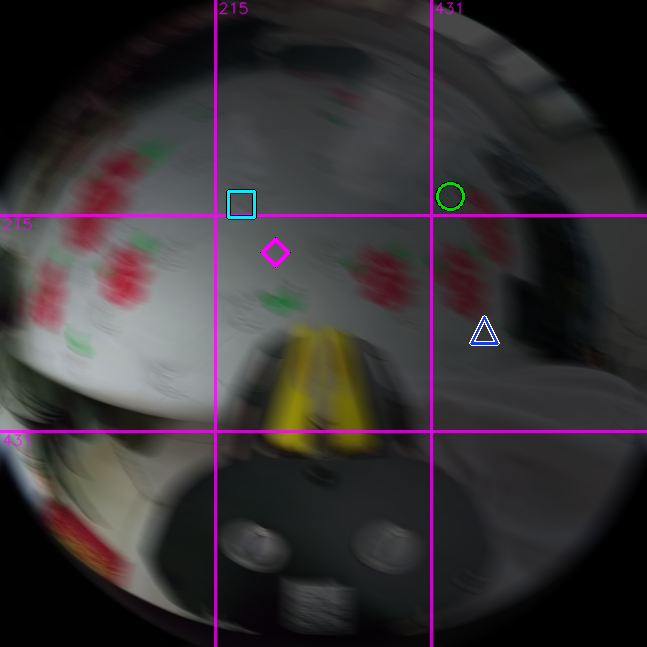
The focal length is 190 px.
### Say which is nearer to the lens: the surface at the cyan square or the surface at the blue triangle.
surface at the cyan square

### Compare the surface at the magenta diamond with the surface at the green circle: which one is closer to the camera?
surface at the magenta diamond

